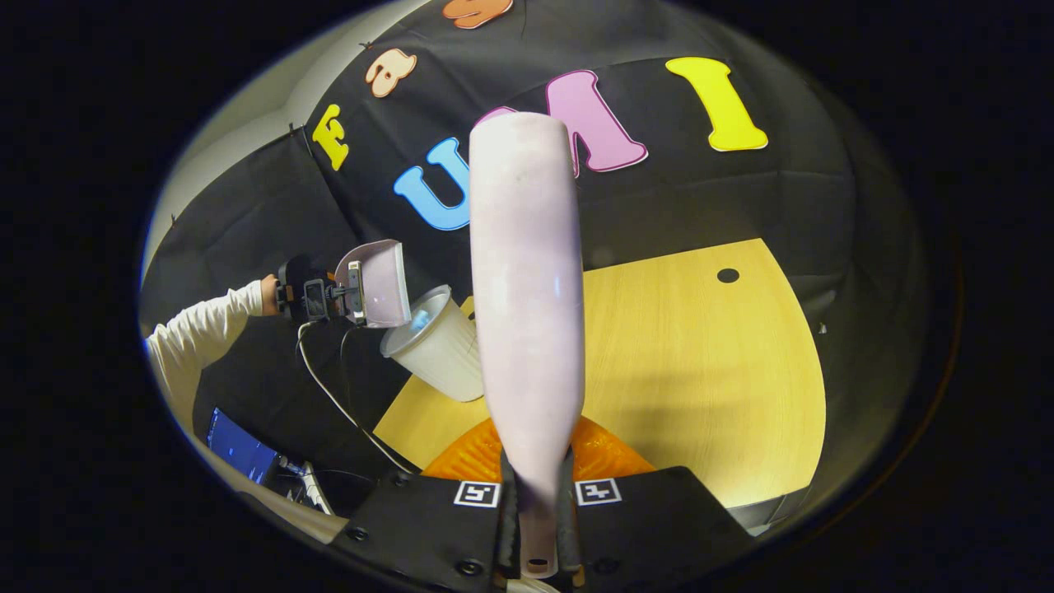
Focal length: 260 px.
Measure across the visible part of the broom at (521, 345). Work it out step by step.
Physical size ≈ 3.6 cm
Edges: (478, 348), (583, 342)
Size in the image = √((583 − 478)² + (348 − 342)²) = 105 px
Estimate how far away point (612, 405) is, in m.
0.384
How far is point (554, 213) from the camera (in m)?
0.079
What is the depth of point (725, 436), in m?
0.232
